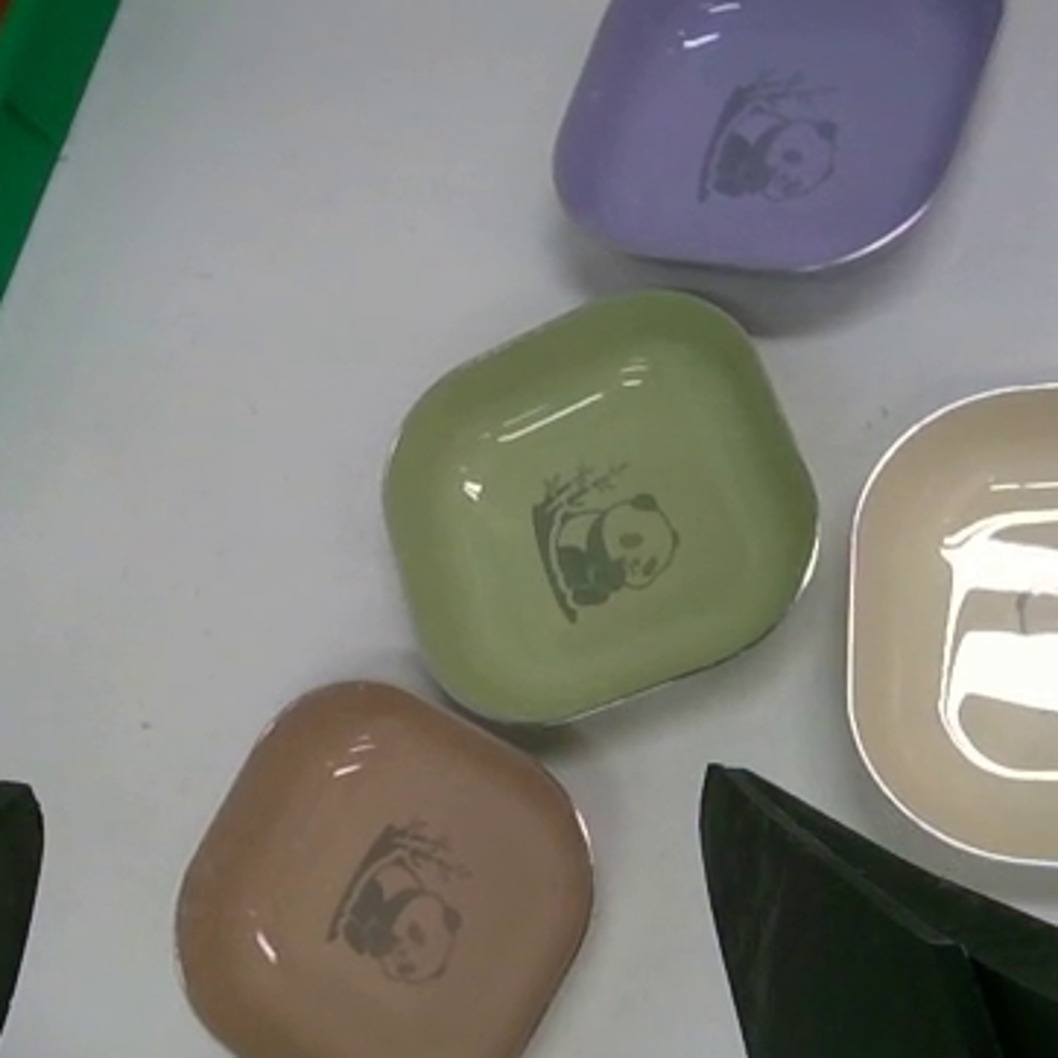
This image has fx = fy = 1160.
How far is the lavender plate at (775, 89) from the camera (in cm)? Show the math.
Real span ≈ 14.0 cm
Edges: (571, 106), (968, 106)
Span in pixels = 968 - 571 = 397 px
Depth = focal length * real span / span in pixels = 1160 * 14.0 / 397 = 40.9 cm
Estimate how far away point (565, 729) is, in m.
0.416
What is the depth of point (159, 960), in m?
0.466
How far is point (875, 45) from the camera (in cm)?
42.1
